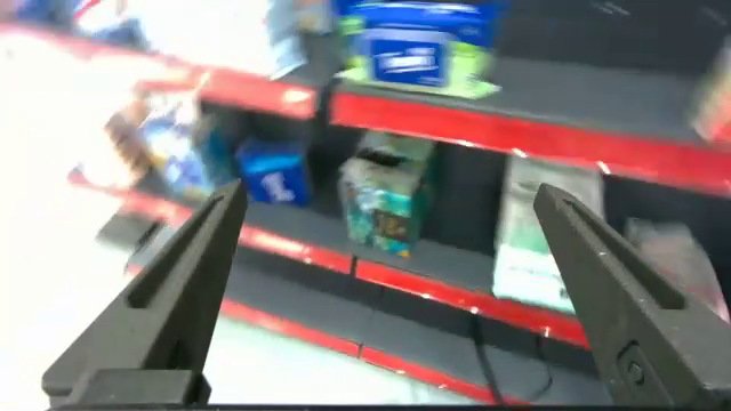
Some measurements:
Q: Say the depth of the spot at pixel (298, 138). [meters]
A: Roughly 0.950 m from the viewpoint.
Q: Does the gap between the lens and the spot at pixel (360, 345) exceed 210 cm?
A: No.
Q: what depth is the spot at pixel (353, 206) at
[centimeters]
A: Its depth is about 69.7 cm.
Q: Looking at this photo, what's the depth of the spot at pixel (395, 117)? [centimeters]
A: 46.6 cm from the camera.
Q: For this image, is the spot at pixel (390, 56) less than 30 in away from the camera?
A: Yes.
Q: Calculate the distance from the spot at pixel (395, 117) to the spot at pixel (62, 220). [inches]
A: Approximately 59.5 in.
